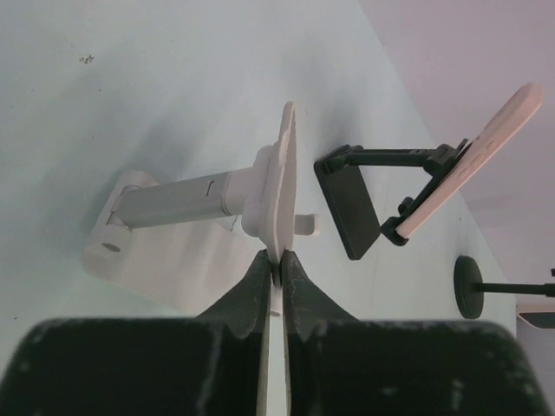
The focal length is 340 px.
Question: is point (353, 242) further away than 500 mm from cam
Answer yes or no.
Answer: no

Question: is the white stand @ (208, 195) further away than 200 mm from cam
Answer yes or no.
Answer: no

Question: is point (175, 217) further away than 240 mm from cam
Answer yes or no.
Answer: no

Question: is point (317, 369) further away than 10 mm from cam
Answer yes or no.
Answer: yes

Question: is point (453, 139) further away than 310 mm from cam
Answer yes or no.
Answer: yes

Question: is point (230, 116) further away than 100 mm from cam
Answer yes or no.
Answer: yes

